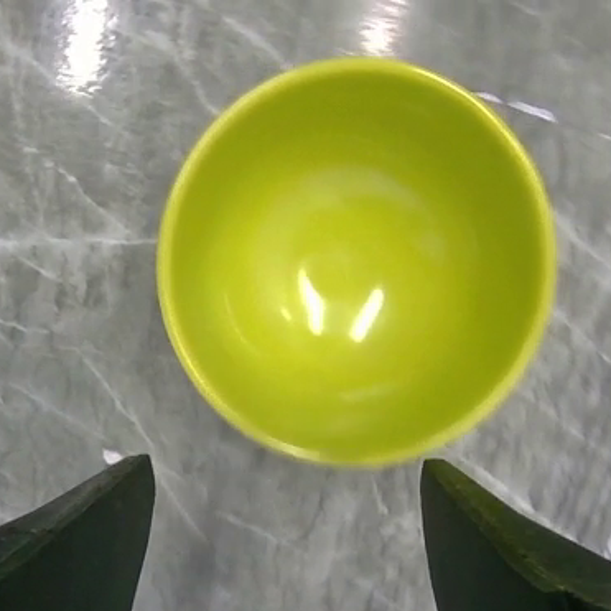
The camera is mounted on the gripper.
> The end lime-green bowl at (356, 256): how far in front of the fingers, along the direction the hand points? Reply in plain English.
The remaining forward travel before the fingers are even with the end lime-green bowl at (356, 256) is 99 mm.
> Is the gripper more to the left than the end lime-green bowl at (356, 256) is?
Yes
